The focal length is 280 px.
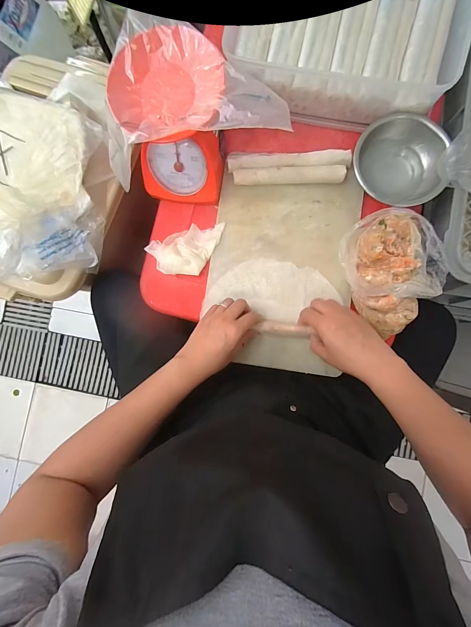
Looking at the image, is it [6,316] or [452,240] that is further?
[6,316]

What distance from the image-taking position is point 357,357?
37.7cm

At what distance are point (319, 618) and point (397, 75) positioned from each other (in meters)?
0.688

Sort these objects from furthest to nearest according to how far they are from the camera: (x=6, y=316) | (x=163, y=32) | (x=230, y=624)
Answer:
1. (x=6, y=316)
2. (x=163, y=32)
3. (x=230, y=624)

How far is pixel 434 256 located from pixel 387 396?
0.229 m

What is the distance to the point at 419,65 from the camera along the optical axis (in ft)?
1.511

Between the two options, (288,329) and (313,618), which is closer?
(313,618)

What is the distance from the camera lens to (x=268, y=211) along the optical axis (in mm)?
519

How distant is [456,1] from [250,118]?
1.441 ft

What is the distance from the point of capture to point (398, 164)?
49.9cm

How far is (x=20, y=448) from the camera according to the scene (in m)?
1.123

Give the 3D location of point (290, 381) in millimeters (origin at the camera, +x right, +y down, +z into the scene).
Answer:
(97, 120, 485)

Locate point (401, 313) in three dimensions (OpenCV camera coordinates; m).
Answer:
(0.255, 0.000, 0.423)

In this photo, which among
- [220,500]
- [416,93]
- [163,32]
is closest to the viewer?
[220,500]

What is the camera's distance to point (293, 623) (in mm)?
154

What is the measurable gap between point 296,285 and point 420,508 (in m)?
0.348

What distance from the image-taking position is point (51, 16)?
0.723m

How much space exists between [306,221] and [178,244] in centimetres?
24.2

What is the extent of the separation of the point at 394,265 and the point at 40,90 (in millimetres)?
697

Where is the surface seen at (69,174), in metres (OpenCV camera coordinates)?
(-0.283, -0.237, 0.471)

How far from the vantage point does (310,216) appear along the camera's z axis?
509 mm

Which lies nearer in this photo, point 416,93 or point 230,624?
point 230,624

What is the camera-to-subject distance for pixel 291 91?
48.0 centimetres
